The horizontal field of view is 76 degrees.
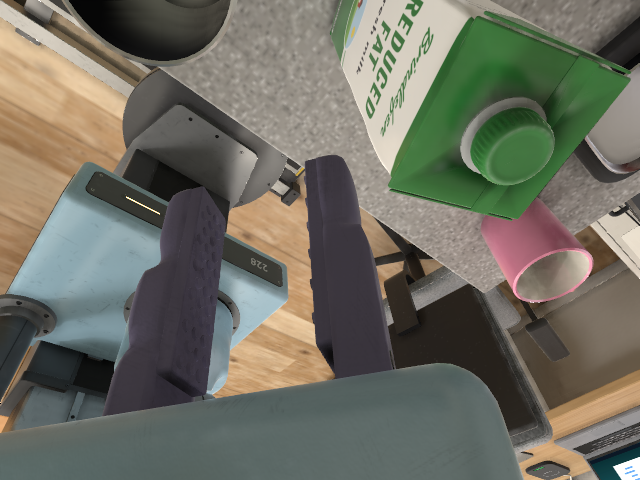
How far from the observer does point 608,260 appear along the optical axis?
1.960 meters

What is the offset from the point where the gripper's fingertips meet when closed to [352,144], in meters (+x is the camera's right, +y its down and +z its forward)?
(0.035, -0.077, 0.282)

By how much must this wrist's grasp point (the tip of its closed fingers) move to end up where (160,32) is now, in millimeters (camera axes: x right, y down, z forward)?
(-97, -113, 137)

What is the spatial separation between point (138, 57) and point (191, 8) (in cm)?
11.8

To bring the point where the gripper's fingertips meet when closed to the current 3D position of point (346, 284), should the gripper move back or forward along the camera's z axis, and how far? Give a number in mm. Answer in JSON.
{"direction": "back", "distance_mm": 36}

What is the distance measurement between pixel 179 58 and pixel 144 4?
0.292 feet

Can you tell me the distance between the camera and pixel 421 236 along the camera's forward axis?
0.490m

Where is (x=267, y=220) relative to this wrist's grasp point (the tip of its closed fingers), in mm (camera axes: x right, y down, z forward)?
(-204, -60, 1486)

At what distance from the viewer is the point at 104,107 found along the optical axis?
1.253 metres

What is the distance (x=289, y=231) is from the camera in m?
1.652

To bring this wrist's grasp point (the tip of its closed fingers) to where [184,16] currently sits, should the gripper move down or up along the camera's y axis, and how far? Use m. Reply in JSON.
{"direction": "up", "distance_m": 0.143}

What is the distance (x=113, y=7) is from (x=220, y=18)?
61 millimetres

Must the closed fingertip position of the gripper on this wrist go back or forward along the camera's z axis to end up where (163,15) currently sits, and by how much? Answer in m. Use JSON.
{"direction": "forward", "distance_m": 0.162}

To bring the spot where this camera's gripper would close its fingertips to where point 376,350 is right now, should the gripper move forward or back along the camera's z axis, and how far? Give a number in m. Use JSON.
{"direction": "back", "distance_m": 0.046}

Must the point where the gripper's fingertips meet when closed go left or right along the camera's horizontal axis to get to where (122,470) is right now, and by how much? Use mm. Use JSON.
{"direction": "left", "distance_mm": 25}

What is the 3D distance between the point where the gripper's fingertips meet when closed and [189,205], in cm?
3.4

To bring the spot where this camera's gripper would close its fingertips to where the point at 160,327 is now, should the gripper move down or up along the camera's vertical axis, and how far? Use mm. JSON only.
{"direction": "down", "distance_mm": 36}

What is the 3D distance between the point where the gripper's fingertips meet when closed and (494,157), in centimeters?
7.1

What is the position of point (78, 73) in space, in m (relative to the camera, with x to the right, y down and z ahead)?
(-0.703, -0.484, 1.182)

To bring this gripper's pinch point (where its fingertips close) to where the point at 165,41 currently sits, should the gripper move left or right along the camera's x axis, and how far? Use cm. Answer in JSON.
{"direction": "left", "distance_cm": 9.0}
